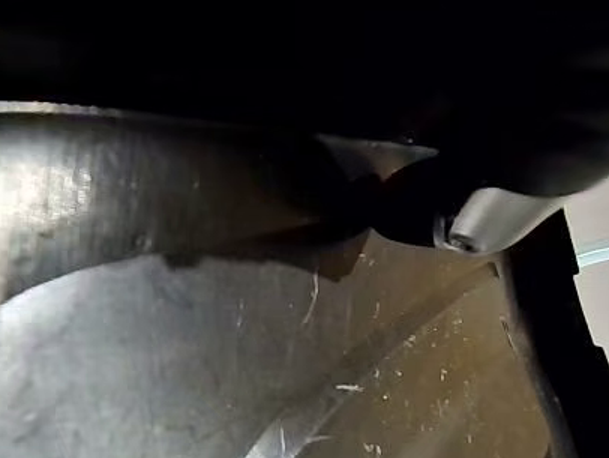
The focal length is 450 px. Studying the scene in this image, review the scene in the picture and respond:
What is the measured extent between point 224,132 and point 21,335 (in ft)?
0.17

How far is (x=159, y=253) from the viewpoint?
7.9cm

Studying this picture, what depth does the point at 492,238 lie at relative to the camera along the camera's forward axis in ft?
0.33

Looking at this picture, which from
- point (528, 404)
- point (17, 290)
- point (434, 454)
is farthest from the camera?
point (528, 404)

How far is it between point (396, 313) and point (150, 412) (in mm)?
68

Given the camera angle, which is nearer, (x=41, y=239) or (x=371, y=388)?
(x=41, y=239)

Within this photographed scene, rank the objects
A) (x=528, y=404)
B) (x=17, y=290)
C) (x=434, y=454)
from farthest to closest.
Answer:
(x=528, y=404) > (x=434, y=454) > (x=17, y=290)

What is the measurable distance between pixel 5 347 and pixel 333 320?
6.5 centimetres

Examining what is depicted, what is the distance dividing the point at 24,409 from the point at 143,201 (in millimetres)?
38

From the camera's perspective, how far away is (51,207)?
0.221ft

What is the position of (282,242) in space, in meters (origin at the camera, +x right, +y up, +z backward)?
(-0.005, -0.003, -0.098)

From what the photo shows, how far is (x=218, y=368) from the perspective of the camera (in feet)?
0.26

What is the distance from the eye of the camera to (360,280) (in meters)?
0.11

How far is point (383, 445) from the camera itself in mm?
107

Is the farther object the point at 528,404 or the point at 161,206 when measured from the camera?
the point at 528,404

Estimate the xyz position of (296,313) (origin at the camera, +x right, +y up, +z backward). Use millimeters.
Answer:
(-2, -18, -96)

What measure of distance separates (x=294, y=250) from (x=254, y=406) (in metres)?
0.03

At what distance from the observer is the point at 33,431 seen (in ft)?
0.19

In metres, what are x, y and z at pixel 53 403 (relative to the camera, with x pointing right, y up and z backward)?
(-0.037, -0.026, -0.061)

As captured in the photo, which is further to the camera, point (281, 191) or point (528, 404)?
point (528, 404)

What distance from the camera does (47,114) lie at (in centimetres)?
7.0

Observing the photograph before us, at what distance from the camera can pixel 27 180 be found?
66 millimetres
